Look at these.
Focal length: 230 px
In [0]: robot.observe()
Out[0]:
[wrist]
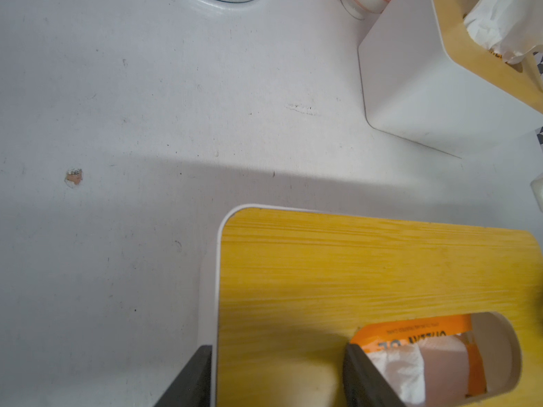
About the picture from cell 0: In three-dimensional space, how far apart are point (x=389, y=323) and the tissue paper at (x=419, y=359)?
2.6 centimetres
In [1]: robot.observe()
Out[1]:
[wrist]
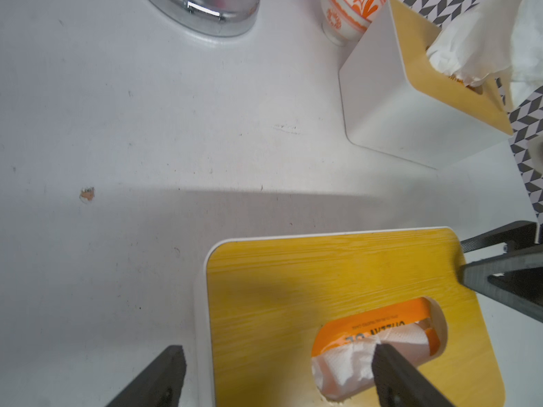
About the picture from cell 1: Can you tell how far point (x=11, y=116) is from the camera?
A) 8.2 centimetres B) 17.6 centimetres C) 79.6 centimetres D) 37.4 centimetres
B) 17.6 centimetres
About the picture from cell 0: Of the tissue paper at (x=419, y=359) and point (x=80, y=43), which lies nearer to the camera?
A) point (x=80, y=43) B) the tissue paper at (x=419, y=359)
B) the tissue paper at (x=419, y=359)
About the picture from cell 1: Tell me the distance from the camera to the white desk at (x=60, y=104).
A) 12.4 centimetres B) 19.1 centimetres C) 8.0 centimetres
B) 19.1 centimetres
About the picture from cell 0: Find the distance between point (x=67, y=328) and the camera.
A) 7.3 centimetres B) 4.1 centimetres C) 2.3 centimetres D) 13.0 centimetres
D) 13.0 centimetres
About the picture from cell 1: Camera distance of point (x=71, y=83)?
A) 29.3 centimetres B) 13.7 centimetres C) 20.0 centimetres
C) 20.0 centimetres
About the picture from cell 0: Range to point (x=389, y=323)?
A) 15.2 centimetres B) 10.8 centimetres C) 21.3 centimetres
B) 10.8 centimetres
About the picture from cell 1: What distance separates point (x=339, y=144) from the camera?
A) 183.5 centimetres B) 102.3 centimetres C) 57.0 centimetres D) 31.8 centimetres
D) 31.8 centimetres
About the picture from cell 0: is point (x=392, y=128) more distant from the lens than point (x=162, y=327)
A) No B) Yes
B) Yes
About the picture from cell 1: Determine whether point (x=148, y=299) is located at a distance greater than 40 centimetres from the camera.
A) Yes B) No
B) No
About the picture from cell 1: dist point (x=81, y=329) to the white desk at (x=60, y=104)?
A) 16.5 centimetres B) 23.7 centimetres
A) 16.5 centimetres
